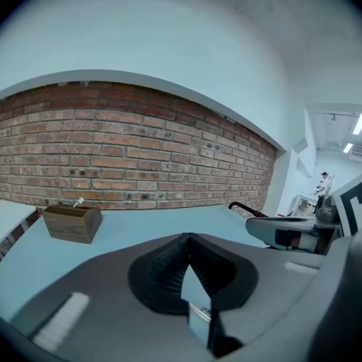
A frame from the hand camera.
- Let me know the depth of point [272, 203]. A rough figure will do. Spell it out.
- one hundred ten centimetres
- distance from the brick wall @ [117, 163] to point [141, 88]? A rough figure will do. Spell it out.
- forty-one centimetres
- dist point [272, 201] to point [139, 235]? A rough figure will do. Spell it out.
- one hundred fifty-four centimetres
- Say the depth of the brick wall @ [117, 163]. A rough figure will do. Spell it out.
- fifty centimetres
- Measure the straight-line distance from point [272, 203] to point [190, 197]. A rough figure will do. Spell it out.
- one hundred twenty-one centimetres
